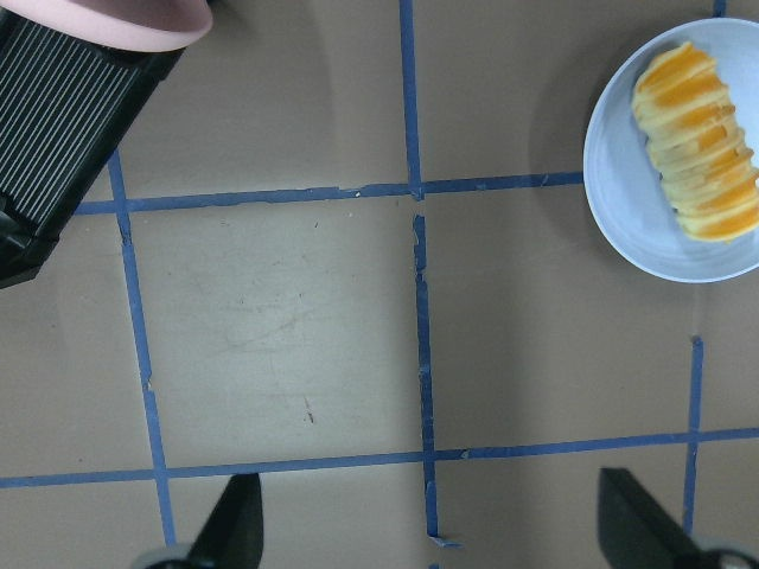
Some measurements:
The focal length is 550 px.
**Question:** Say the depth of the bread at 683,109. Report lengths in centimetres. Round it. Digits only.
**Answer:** 40

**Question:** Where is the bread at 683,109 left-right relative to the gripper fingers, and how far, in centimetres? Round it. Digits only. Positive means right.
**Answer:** +20

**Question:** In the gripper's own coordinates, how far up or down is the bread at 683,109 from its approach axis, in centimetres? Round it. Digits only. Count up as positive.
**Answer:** +16

